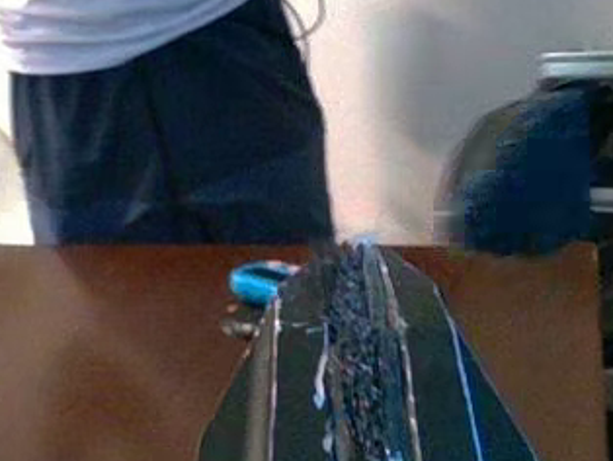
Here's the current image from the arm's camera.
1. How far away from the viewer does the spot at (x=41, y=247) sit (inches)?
The spot at (x=41, y=247) is at a depth of 29.9 inches.
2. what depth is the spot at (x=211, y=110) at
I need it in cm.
The z-distance from the camera to the spot at (x=211, y=110) is 84.6 centimetres.
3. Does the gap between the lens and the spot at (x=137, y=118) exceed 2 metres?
no
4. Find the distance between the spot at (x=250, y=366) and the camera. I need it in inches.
The distance between the lens and the spot at (x=250, y=366) is 3.3 inches.
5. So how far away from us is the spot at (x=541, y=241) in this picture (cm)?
The z-distance from the camera to the spot at (x=541, y=241) is 15.3 centimetres.
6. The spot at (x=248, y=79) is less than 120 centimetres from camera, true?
yes
